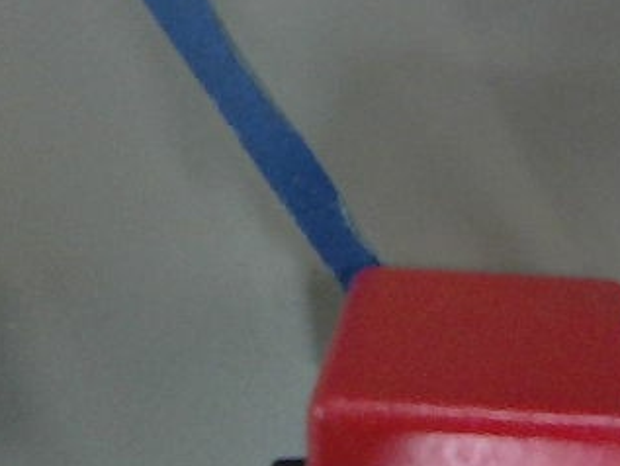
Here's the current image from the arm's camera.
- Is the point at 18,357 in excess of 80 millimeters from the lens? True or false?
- true
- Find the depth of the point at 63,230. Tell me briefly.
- About 174 millimeters from the camera.
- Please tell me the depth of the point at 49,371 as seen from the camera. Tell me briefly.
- Around 185 millimeters.
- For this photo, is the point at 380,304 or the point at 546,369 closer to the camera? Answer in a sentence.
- I'd say the point at 546,369.
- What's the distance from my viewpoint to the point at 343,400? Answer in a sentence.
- Its depth is about 118 millimeters.
